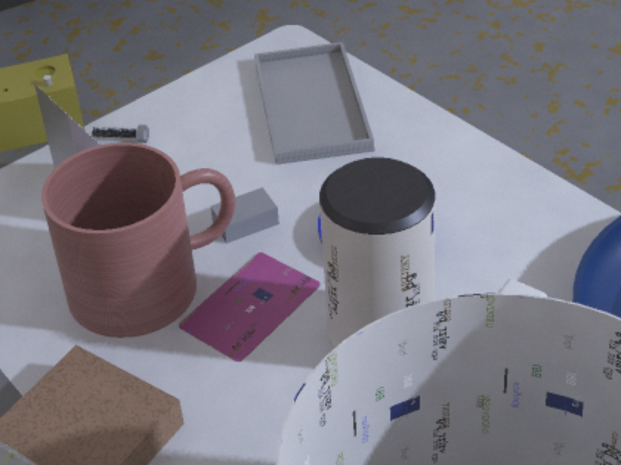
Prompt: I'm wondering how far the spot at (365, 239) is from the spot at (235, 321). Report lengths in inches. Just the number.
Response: 5.8

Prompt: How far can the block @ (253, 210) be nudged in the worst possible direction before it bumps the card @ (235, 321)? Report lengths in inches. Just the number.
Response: 0.8

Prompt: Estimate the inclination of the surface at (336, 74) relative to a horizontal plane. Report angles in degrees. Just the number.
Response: 0

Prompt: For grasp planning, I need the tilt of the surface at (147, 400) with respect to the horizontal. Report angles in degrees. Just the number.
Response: 0

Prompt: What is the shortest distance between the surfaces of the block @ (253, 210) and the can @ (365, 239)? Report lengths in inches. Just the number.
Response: 3.7

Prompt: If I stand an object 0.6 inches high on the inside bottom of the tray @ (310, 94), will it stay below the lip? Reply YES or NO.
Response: NO

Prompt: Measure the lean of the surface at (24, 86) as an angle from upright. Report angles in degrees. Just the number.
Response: 90

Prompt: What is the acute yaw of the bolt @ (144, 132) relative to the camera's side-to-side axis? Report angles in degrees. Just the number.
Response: 7

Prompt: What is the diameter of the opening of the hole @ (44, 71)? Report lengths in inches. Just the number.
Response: 0.7

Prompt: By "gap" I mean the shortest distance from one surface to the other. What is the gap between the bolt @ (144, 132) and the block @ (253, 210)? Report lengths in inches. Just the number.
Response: 4.3

